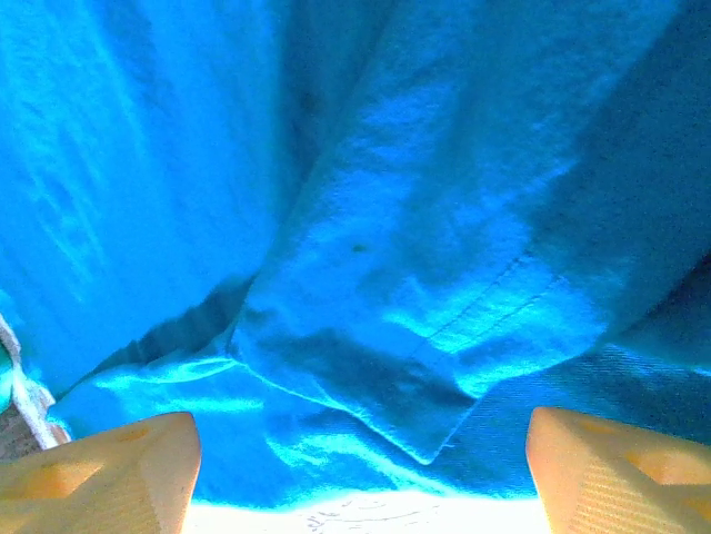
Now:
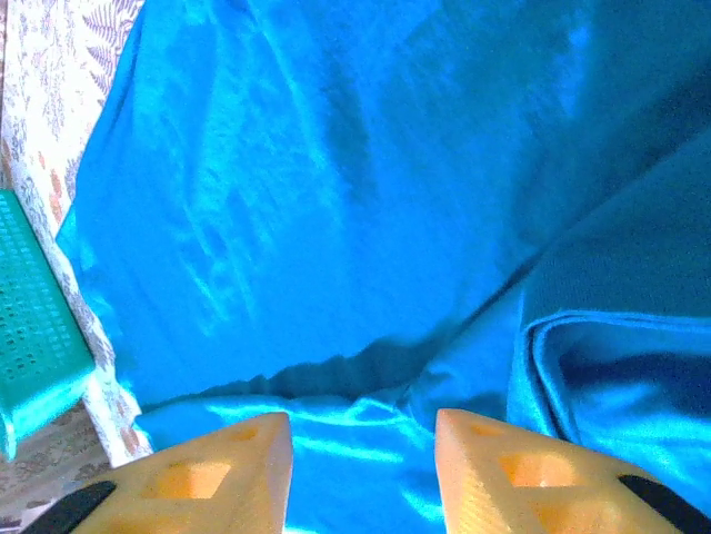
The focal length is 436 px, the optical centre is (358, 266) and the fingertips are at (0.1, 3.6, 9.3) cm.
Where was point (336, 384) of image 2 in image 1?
[195, 336]
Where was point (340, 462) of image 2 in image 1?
[216, 418]
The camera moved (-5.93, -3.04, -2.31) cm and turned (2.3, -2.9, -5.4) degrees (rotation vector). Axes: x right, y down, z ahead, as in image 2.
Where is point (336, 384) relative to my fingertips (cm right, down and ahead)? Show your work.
In image 1: (195, 336)
Lens distortion: small
With the camera's turn undone = (195, 336) rotated by (-2.3, 2.9, 5.4) degrees = (212, 338)
Parallax in x = 212 − 336 = -124 px
Pixels from centre = 212 − 358 = -146 px
Depth = (focal length × move right − pixels from centre × move ahead) ÷ parallax = (436 × (-5.93) − (-146) × (-2.31)) ÷ (-124) = (-2585.48 − 337.26) ÷ (-124) = -2922.74 ÷ (-124) = 23.6 cm
Right of the camera = (x − centre x) × depth ÷ focal length = (336 − 358) × 23.6 ÷ 436 = -1.2 cm
Down from the camera = (y − centre y) × depth ÷ focal length = (384 − 266) × 23.6 ÷ 436 = 6.4 cm
Offset = (right, down, depth) − fingertips = (-1.2, 6.4, 23.6) − (0.1, 3.6, 9.3) = (-1.3, 2.8, 14.3) cm
Between the fingers? no
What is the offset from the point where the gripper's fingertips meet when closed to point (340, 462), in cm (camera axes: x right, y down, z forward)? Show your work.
In image 1: (216, 418)
Lens distortion: small
With the camera's turn undone = (216, 418) rotated by (-2.3, 2.9, 5.4) degrees = (224, 422)
Parallax in x = 224 − 340 = -116 px
Pixels from centre = 224 − 358 = -134 px
Depth = (focal length × move right − pixels from centre × move ahead) ÷ parallax = (436 × (-5.93) − (-134) × (-2.31)) ÷ (-116) = (-2585.48 − 309.54) ÷ (-116) = -2895.02 ÷ (-116) = 25.0 cm
Right of the camera = (x − centre x) × depth ÷ focal length = (340 − 358) × 25.0 ÷ 436 = -1.0 cm
Down from the camera = (y − centre y) × depth ÷ focal length = (462 − 266) × 25.0 ÷ 436 = 11.2 cm
Offset = (right, down, depth) − fingertips = (-1.0, 11.2, 25.0) − (0.1, 3.6, 9.3) = (-1.1, 7.6, 15.7) cm
Between the fingers? no
